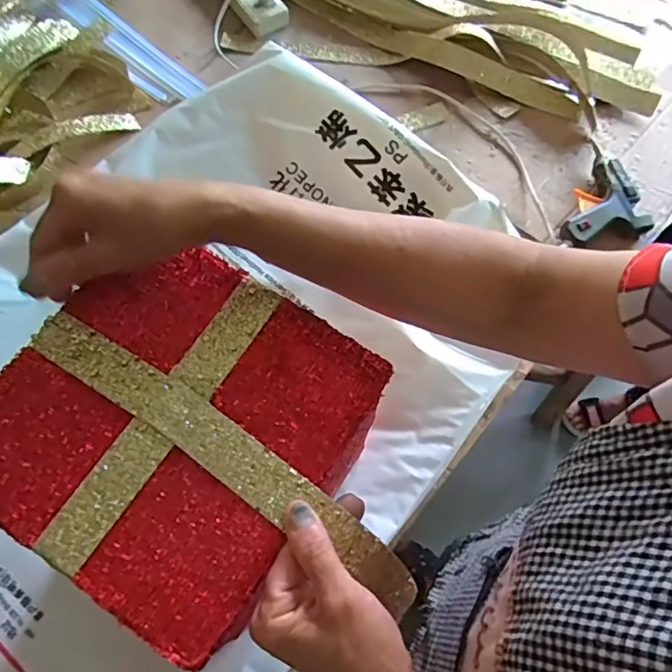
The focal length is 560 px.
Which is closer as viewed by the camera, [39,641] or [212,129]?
[39,641]

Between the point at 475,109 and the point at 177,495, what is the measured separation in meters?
0.670

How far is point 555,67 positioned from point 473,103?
0.392 ft

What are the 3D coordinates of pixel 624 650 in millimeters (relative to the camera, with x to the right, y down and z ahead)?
(92, 100, 178)

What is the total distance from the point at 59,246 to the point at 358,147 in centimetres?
42.8

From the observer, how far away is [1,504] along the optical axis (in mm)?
320

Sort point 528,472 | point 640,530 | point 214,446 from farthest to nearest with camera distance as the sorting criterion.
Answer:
1. point 528,472
2. point 214,446
3. point 640,530

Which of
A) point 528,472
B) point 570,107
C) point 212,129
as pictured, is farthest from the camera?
point 528,472

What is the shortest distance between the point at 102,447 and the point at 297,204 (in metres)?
0.186

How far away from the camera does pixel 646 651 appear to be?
0.173 meters

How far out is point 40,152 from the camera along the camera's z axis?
2.272ft

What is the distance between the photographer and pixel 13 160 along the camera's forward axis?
675mm

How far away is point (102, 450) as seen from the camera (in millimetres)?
332

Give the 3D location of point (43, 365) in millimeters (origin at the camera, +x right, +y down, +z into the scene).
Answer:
(-183, 19, 350)

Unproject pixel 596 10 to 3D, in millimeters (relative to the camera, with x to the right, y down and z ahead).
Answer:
(403, -504, 866)

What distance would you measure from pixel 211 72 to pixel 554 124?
1.587ft

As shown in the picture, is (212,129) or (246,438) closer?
(246,438)

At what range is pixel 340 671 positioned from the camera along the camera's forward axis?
28.2 centimetres

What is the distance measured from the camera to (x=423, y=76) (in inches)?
30.85

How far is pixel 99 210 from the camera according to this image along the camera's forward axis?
1.041ft

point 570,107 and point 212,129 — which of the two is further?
point 570,107

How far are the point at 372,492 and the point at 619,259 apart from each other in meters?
0.351

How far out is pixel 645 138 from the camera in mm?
746
